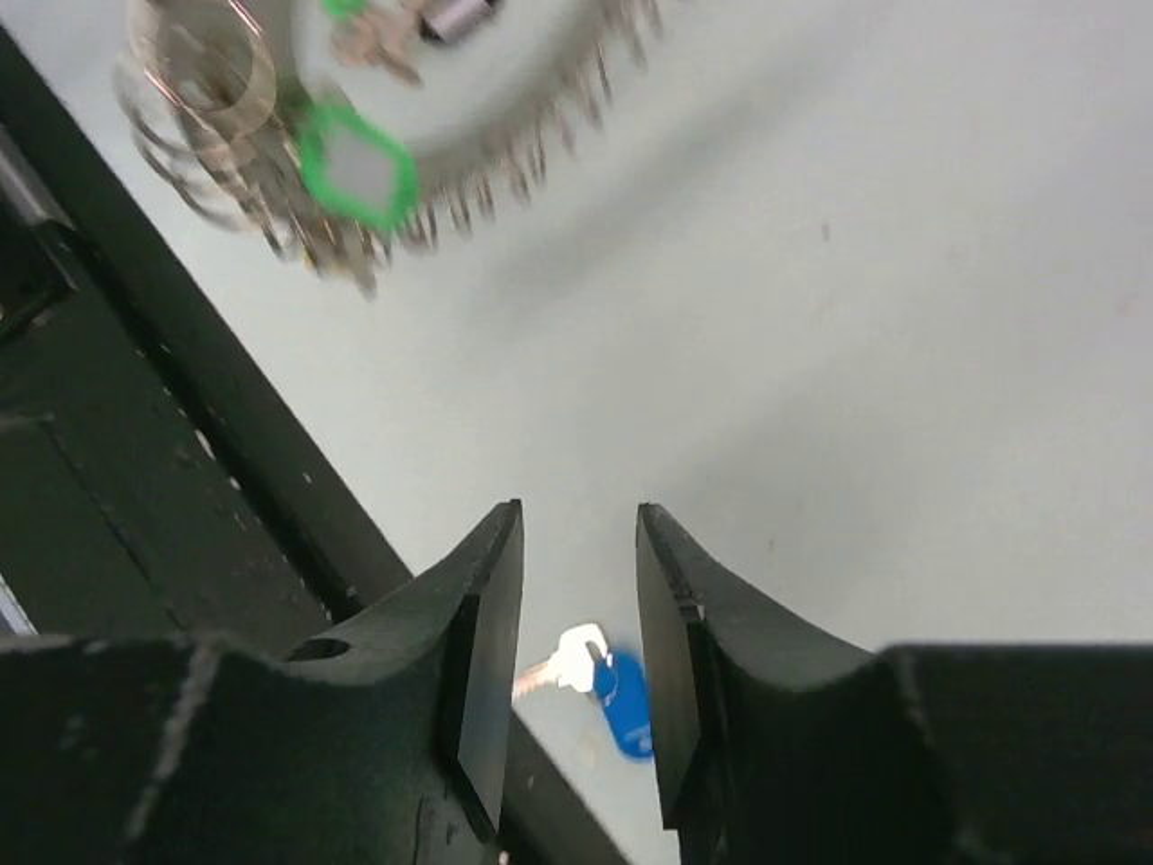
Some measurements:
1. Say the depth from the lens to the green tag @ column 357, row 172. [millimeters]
Roughly 171mm from the viewpoint.
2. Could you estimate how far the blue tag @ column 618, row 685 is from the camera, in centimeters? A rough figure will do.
Close to 31cm.
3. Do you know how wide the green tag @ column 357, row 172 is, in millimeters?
That'd be about 24mm.
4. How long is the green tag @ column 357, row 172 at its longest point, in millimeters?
Around 35mm, longest side.
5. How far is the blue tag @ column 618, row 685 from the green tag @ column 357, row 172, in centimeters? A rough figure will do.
They're about 23cm apart.
